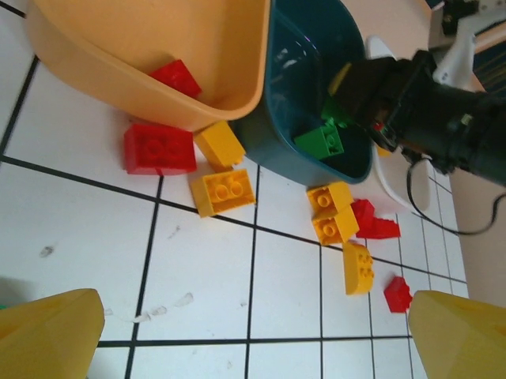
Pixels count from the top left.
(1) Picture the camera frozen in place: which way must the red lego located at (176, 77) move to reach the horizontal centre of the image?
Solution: right
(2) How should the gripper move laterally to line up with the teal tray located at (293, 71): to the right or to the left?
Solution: right
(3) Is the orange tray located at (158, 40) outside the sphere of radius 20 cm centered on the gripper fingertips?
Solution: yes
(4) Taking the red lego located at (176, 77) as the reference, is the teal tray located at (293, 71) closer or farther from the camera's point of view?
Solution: farther
